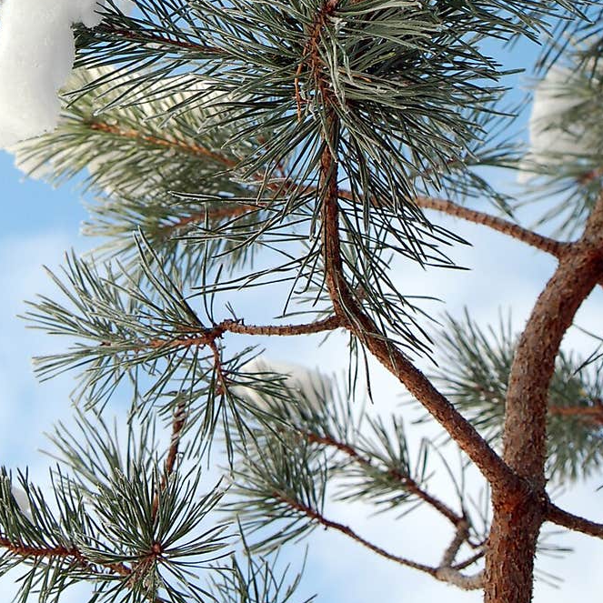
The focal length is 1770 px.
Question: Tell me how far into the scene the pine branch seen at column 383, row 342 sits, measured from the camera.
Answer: approximately 718 millimetres

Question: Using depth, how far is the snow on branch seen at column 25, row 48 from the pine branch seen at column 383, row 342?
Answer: approximately 193 millimetres

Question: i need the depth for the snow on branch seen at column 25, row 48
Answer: approximately 651 millimetres

